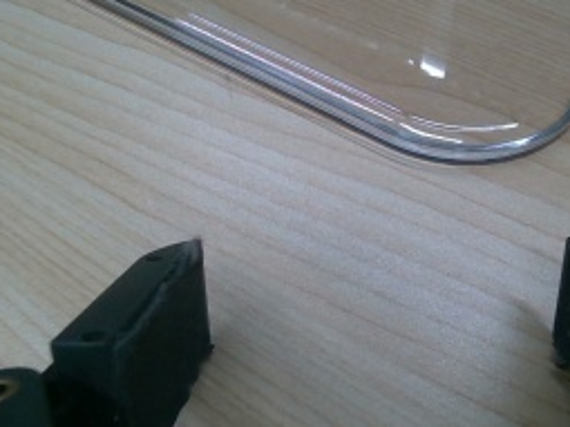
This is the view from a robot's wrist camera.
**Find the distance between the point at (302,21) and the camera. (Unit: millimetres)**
159

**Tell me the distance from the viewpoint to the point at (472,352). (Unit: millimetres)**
98

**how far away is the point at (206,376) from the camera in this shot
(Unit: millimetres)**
101

